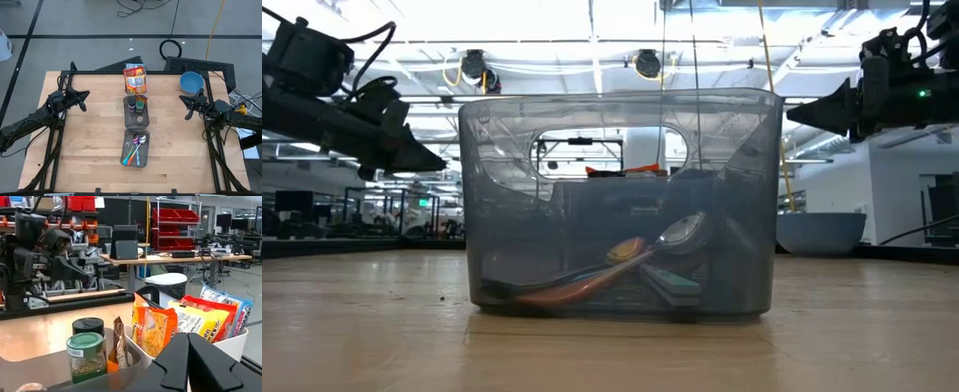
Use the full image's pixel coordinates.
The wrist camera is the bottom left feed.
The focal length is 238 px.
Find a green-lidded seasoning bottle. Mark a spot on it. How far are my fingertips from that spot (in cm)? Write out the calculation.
Where the fingertips would meet: at (185, 341), depth ≈ 10.9 cm
Green-lidded seasoning bottle: at (86, 355), depth ≈ 28.2 cm
Forward = object depth - fingertip depth = 28.2 - 10.9 = 17.3 cm
Right of the fingertips ≈ -10.1 cm
Down from the fingertips ≈ 4.6 cm
Distance = √(forward² + right² + down²) = √(17.3² + (-10.1)² + 4.6²) = 20.6 cm
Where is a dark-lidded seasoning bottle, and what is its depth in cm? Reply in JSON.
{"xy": [88, 326], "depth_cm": 31.2}
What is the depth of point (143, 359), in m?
0.328
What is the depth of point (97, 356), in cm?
29.0
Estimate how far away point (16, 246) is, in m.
0.589
